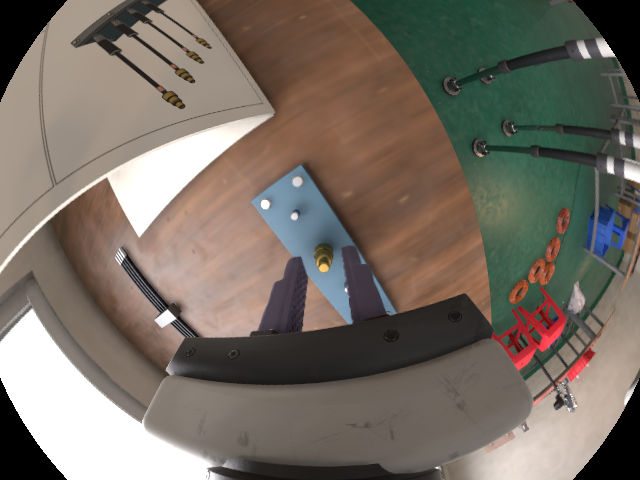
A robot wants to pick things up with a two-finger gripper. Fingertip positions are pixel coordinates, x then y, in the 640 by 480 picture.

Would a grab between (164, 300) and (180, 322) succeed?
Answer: Yes

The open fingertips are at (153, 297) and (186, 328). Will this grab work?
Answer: Yes

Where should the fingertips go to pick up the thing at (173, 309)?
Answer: [[158, 303], [179, 324]]

